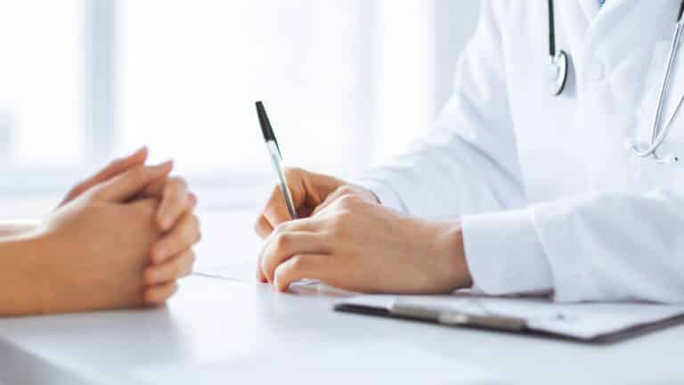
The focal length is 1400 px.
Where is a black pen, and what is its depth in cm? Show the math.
Location: (275, 157)
Edges: (258, 102), (295, 218)
Size in pixels = sqrt((295 - 258)**2 + (218 - 102)**2) = 122 px
Actual size ~ 10.6 cm
Depth = focal length * actual size / size in pixels = 1400 * 10.6 / 122 = 121.6 cm
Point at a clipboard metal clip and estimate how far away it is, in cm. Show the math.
Location: (459, 317)
Edges: (389, 310), (526, 326)
Size in pixels = sqrt((526 - 389)**2 + (326 - 310)**2) = 138 px
Actual size ~ 9.1 cm
Depth = focal length * actual size / size in pixels = 1400 * 9.1 / 138 = 92.3 cm
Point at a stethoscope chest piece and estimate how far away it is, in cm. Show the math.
Location: (557, 72)
Edges: (555, 95), (560, 50)
Size in pixels = sqrt((560 - 555)**2 + (95 - 50)**2) = 45 px
Actual size ~ 4.3 cm
Depth = focal length * actual size / size in pixels = 1400 * 4.3 / 45 = 133.8 cm
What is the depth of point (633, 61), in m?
1.229
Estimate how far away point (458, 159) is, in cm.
144.6
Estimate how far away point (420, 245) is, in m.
1.054
